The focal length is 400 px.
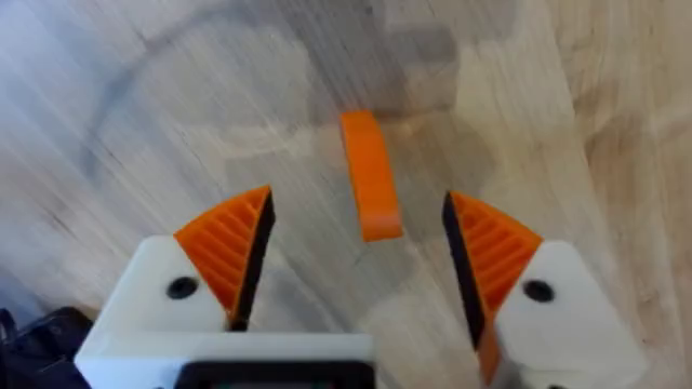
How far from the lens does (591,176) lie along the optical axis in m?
0.292

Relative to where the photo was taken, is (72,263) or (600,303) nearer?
(600,303)

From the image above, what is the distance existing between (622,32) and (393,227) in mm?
199

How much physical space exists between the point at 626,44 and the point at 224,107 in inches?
10.09

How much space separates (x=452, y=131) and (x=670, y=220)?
20.7 cm

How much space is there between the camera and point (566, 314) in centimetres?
14.0

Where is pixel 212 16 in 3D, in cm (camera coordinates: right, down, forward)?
(-7.7, -9.6, 22.0)

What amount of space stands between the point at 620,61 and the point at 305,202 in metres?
0.227

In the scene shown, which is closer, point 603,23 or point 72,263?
point 603,23

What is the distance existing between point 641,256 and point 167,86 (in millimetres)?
385

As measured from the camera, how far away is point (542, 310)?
0.465ft

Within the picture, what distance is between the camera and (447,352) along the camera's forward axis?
36.0cm

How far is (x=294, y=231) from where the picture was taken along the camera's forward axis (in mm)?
287

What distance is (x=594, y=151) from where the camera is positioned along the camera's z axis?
0.928 ft

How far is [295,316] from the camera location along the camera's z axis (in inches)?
12.65

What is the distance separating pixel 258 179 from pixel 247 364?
0.164 metres

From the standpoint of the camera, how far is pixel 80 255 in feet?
0.907

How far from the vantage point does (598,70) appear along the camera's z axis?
10.11 inches

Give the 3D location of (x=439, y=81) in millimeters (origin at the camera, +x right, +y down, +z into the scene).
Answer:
(56, -68, 249)

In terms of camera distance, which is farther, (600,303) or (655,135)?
(655,135)

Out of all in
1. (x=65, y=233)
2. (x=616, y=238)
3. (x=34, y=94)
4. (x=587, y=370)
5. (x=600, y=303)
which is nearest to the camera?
(x=587, y=370)

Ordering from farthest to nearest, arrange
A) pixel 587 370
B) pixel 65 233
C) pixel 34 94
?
pixel 65 233 → pixel 34 94 → pixel 587 370

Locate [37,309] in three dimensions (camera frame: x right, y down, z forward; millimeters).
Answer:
(-232, 90, 292)
